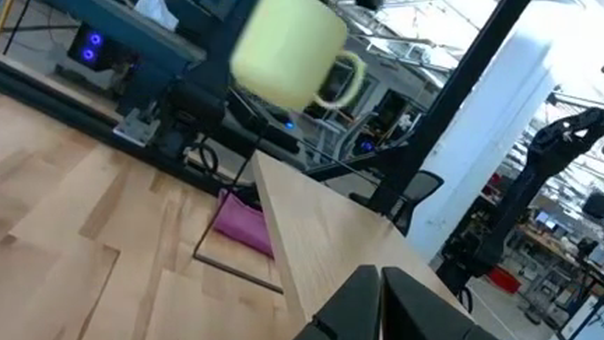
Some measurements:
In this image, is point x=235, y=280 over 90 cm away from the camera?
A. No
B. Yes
A. No

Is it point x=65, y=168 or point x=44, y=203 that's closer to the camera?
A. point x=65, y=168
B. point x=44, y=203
B. point x=44, y=203

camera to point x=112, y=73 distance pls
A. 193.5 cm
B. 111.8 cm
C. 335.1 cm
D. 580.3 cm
C. 335.1 cm

